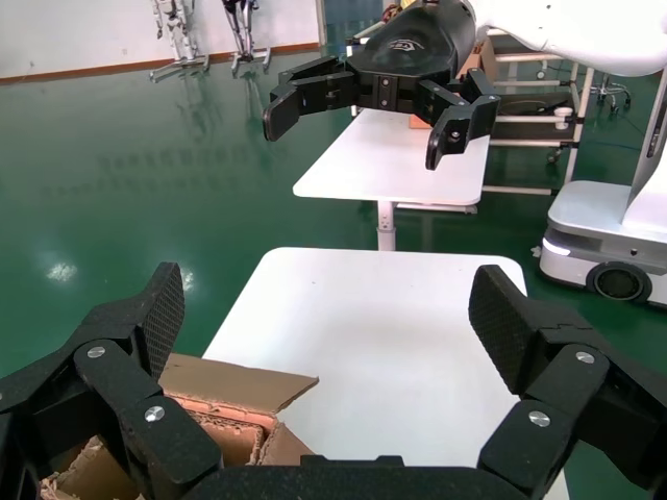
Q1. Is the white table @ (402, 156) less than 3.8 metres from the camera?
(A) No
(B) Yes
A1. (B) Yes

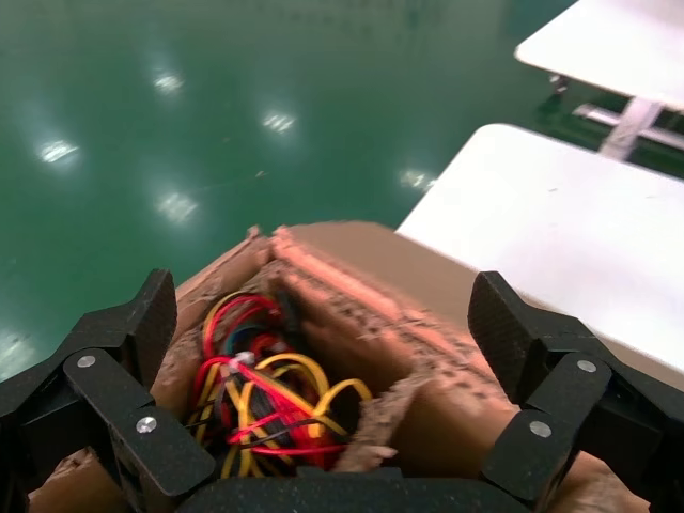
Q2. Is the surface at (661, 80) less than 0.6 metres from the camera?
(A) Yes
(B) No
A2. (B) No

